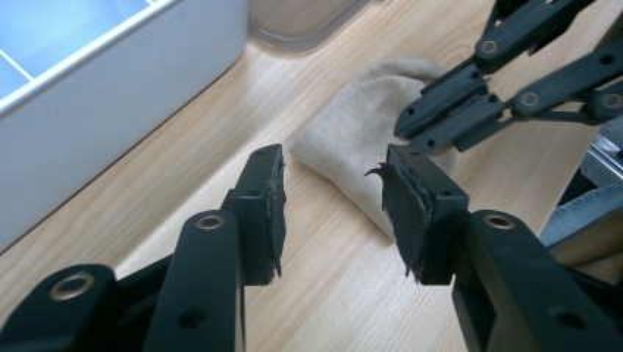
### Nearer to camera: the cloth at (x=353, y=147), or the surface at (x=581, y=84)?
The surface at (x=581, y=84).

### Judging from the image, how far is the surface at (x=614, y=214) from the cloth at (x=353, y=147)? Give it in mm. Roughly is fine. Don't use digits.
Two hundred fifty-three millimetres.

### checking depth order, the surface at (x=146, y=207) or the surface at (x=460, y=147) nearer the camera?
The surface at (x=460, y=147).

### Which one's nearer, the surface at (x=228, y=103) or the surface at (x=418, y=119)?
The surface at (x=418, y=119).

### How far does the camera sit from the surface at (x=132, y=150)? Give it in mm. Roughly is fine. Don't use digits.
One hundred eighty-six millimetres.

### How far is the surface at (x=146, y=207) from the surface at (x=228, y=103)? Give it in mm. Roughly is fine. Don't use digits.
Eighty millimetres.

